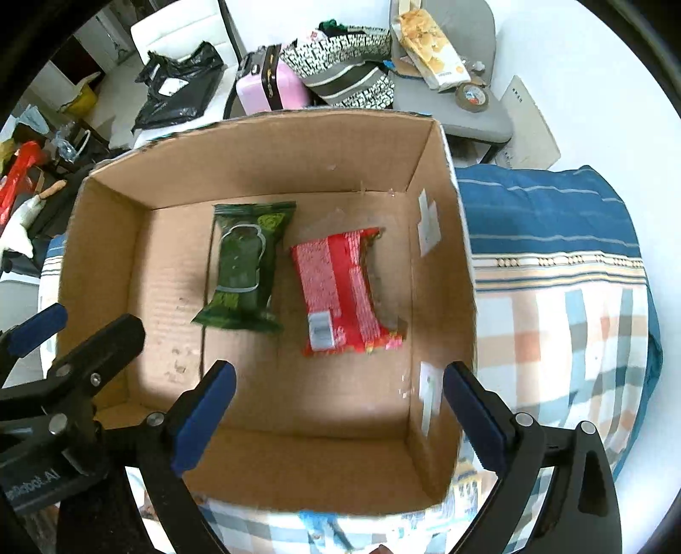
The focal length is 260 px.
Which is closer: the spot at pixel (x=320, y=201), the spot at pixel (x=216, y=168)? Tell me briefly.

The spot at pixel (x=216, y=168), by the look of it.

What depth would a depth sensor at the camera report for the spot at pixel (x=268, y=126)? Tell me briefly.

Somewhere near 16.0 cm.

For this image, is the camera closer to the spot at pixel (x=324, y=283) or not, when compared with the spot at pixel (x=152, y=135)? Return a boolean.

true

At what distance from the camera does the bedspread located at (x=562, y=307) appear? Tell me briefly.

20.3 cm or so.

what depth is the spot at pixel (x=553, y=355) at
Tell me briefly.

19.7 cm or so.

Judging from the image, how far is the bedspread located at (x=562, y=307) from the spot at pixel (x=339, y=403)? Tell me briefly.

Close to 25.3 cm.

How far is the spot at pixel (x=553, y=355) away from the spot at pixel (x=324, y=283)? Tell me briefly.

approx 24.5 cm

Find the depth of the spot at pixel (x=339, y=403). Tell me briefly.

22.1 cm from the camera.

